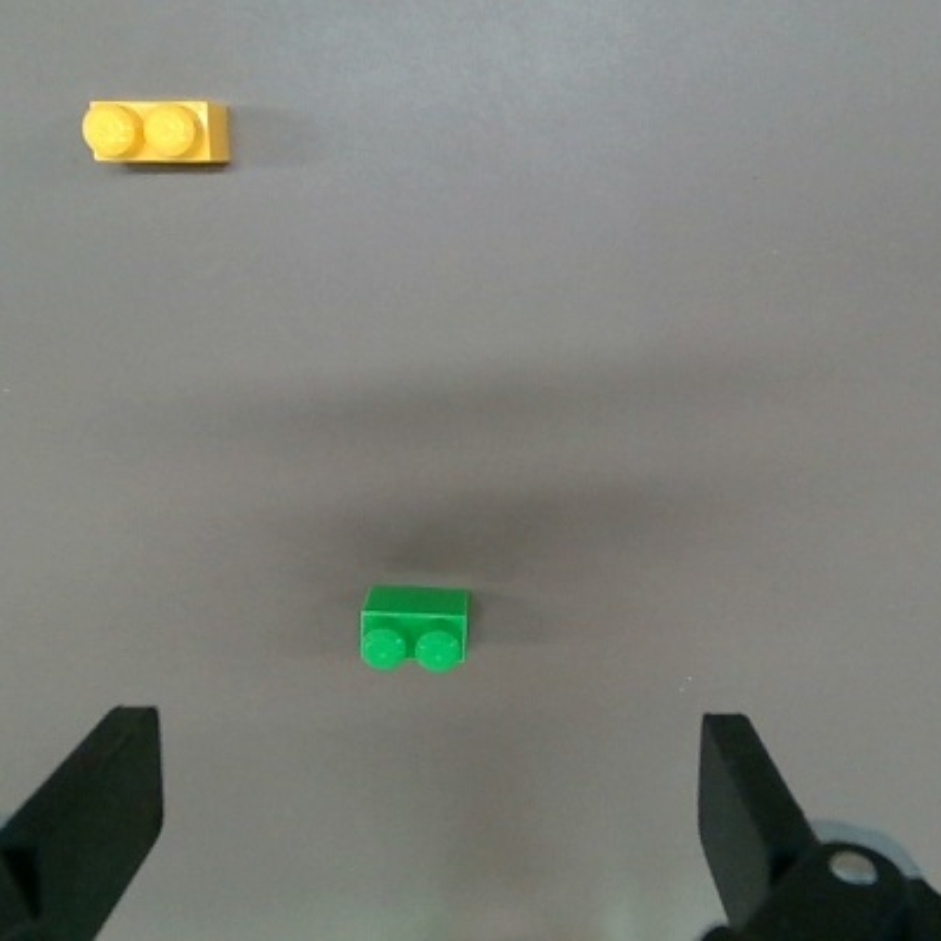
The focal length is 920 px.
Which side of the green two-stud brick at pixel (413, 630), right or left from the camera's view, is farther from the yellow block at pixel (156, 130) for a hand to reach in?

right

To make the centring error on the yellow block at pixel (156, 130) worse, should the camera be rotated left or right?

right

